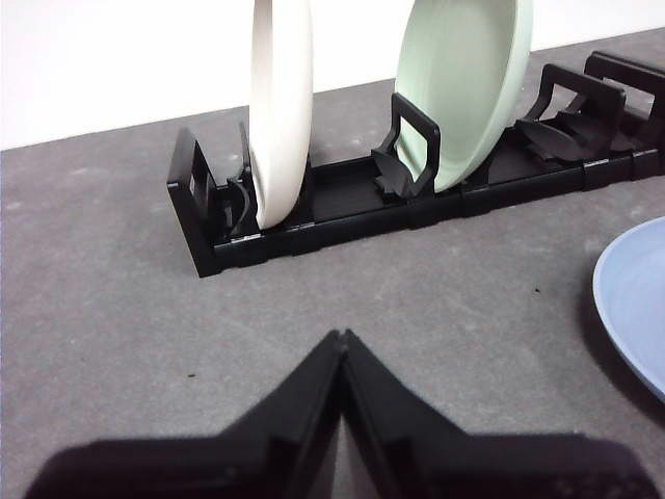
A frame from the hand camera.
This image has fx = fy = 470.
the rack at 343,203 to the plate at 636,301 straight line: 23.3cm
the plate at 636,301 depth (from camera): 27.4cm
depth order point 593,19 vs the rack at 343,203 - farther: point 593,19
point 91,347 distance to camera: 30.8cm
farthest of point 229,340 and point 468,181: point 468,181
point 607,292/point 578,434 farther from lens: point 607,292
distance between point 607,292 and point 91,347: 31.7cm
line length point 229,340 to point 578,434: 19.9cm
